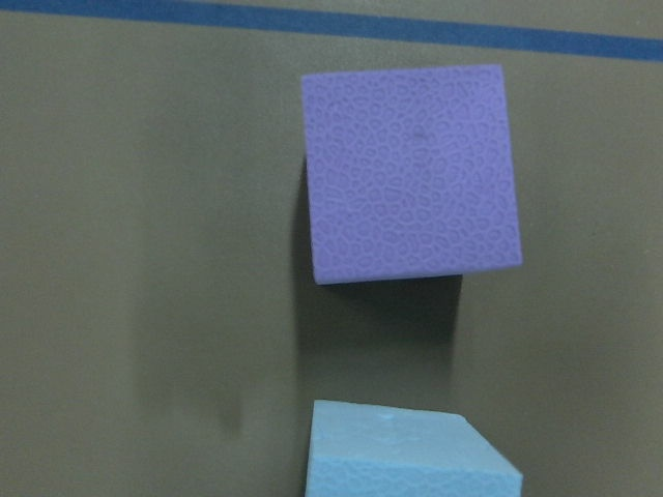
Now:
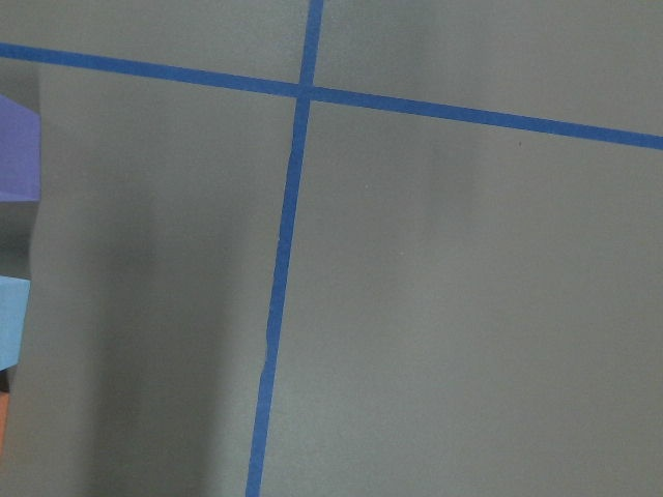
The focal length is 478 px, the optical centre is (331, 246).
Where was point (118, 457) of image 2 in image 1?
out of view
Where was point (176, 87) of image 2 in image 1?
[661, 73]
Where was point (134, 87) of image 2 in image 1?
[595, 77]
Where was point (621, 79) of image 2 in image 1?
out of view
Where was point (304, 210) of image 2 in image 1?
out of view
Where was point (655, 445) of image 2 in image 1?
out of view
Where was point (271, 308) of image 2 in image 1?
out of view
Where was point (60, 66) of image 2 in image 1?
[476, 50]
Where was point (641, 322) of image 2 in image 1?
out of view
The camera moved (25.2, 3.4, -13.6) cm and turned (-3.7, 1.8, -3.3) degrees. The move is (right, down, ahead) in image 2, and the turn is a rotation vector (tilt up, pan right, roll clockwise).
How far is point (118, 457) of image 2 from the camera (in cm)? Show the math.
In image 1: out of view, so can't triangulate
Estimated depth ≈ 33.8 cm
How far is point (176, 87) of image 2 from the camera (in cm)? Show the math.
In image 1: (661, 73)
Lens distortion: small
Corrected for the turn = (661, 73) rotated by (3.7, -1.8, 3.3) degrees = (657, 61)
Disparity in x = 657 - 176 = 481 px
Pixels from centre = 657 - 331 = 326 px
Depth = (focal length * move right - pixels from centre * move ahead) / disparity = (478 * 25.2 - 326 * (-13.6)) / 481 = (12045.6 - (-4433.6)) / 481 = 16479.2 / 481 = 34.3 cm
